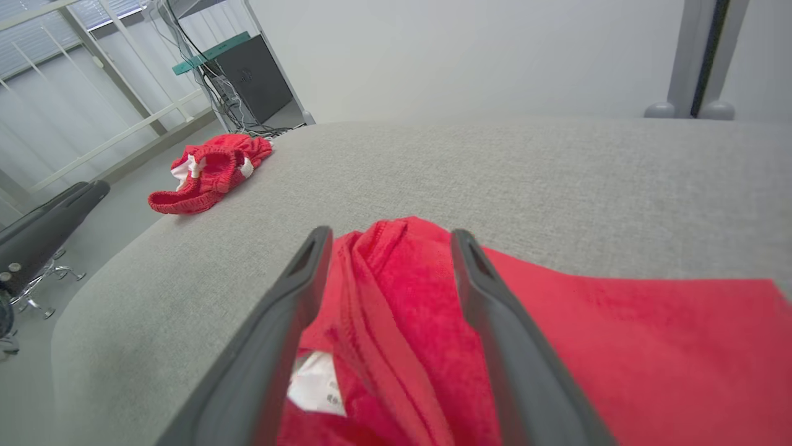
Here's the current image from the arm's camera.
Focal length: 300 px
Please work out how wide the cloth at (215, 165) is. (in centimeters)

8.3 cm.

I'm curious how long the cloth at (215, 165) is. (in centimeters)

16.0 cm.

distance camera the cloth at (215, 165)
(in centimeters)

38.6 cm.

